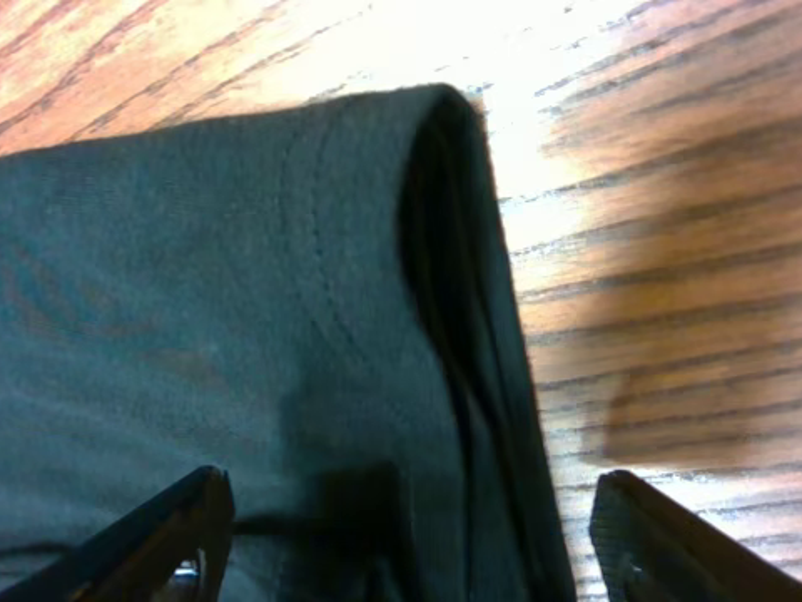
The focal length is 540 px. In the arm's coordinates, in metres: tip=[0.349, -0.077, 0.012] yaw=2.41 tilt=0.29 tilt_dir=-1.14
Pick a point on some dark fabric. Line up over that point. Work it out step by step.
Dark fabric: at (209, 291)
Where the gripper would land: (432, 446)
Error right in the image ≈ -0.048 m
Error up in the image ≈ 0.028 m
Image right, in the arm's axes = (cos(yaw), sin(yaw)) = (cos(2.41), sin(2.41)) = (-0.744, 0.668)
Image up, in the arm's axes = (-sin(yaw), cos(yaw)) = (-0.668, -0.744)
Move = error right × image right + error up × image up = -0.048 × (-0.744, 0.668) + 0.028 × (-0.668, -0.744) = (0.017, -0.053) m
New position = tip + move = (0.349, -0.077) + (0.017, -0.053) = (0.366, -0.130) m
Length of the move = √(0.017² + (-0.053)²) = 0.056 m
Already lined up (within 0.02 m)? 0.056 ≥ 0.02, so no
